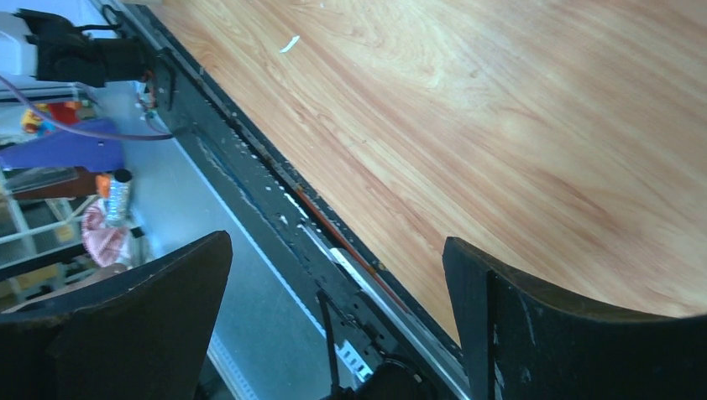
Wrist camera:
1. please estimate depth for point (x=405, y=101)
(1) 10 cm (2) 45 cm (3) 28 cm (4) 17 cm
(3) 28 cm
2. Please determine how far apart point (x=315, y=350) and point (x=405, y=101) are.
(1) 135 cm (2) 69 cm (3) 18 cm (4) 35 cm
(4) 35 cm
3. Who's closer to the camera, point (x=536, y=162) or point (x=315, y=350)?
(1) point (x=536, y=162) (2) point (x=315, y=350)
(1) point (x=536, y=162)
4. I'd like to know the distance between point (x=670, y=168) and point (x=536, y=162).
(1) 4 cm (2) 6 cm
(2) 6 cm
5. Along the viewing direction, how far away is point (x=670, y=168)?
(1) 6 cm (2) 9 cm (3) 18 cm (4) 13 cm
(3) 18 cm
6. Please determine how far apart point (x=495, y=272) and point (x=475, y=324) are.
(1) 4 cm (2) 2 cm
(2) 2 cm
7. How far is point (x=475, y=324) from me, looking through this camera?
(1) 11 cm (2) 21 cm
(1) 11 cm
